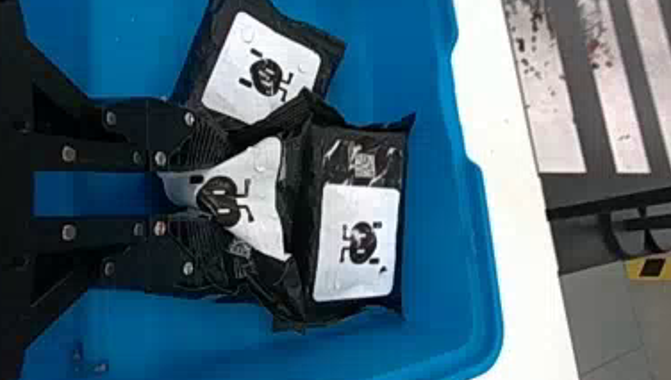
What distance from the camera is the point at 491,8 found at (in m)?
0.41

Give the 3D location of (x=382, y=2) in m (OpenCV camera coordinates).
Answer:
(0.035, -0.139, 0.284)

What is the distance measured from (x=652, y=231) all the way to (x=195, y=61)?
257.2 cm

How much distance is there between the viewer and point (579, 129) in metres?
1.93

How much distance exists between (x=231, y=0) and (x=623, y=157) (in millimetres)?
2544

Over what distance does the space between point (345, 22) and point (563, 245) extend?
1.73m

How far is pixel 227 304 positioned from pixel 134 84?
0.440 feet

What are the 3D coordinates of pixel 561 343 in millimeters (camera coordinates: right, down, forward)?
(215, 147, 355)

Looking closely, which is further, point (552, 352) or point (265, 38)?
point (552, 352)

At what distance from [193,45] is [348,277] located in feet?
0.52

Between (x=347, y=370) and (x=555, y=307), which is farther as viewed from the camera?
(x=555, y=307)

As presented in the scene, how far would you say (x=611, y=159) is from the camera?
203.1 centimetres

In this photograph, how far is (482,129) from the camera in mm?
362

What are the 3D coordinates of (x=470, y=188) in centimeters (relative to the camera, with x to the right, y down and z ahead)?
(8.3, -0.1, 23.3)

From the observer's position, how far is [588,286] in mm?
1677

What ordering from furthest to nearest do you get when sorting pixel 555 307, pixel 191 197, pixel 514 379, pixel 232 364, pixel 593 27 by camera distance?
1. pixel 593 27
2. pixel 555 307
3. pixel 514 379
4. pixel 232 364
5. pixel 191 197

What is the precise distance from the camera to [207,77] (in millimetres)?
210

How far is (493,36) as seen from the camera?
0.40m

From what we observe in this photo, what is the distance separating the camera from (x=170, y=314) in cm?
21.1

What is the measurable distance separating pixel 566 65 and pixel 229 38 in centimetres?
228.4

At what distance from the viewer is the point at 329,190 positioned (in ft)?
0.73

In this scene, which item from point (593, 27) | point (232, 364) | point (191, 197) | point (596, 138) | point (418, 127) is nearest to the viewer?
point (191, 197)
